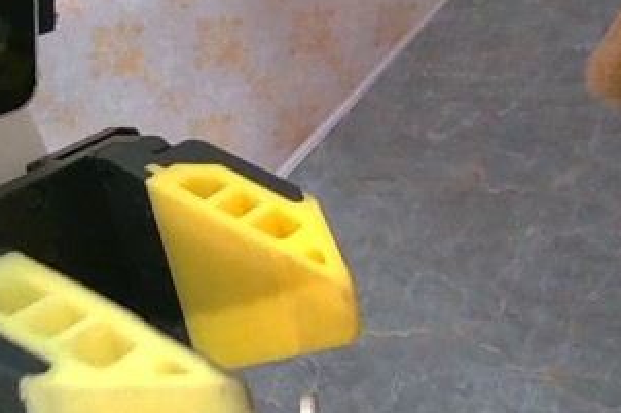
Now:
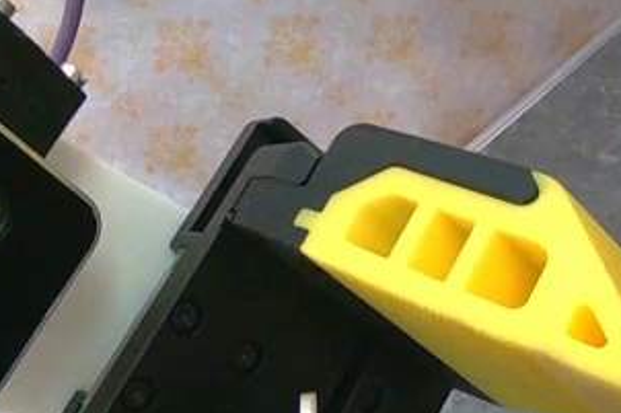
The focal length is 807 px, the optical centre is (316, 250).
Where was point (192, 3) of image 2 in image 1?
hidden
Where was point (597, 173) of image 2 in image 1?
[428, 151]
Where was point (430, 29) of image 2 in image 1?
[256, 31]
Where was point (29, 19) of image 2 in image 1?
out of view
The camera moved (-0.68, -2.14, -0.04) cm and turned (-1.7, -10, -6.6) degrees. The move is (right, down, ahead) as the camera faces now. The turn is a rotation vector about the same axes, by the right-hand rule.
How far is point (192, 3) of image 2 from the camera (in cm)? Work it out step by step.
In image 1: hidden, so can't triangulate
Depth by eye ≈ 65.9 cm
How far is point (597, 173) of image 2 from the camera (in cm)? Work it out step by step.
In image 1: (428, 151)
Lens distortion: small
With the camera's turn undone = (428, 151) rotated by (1.7, 10, 6.6) degrees = (590, 144)
Shift in y = 144 − 173 = -29 px
Pixels from centre = 144 − 250 = -106 px
Depth = (focal length × move down − pixels from centre × move ahead) / shift = (807 × (-2.14) − (-106) × (-0.04)) / (-29) = (-1726.98 − 4.24) / (-29) = -1731.22 / (-29) = 59.7 cm
